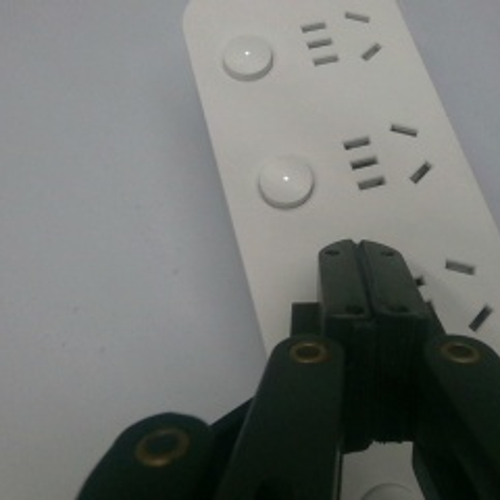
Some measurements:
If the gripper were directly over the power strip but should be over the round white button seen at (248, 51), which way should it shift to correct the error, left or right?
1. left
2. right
1.
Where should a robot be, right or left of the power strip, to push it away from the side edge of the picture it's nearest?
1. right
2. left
1.
